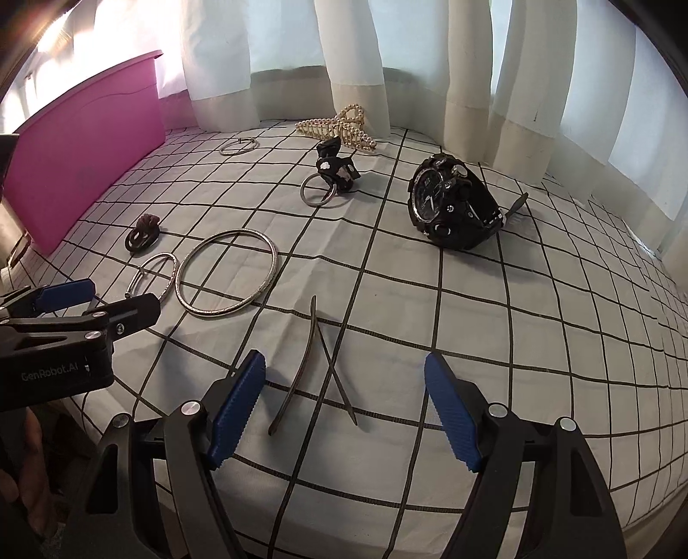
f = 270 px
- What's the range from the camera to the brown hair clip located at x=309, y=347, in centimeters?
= 12.6
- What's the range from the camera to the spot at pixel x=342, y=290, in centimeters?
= 14.7
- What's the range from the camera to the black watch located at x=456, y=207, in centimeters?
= 13.9
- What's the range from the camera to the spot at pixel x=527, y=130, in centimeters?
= 18.6
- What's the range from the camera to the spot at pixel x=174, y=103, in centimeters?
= 33.3
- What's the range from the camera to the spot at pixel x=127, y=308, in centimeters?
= 9.7
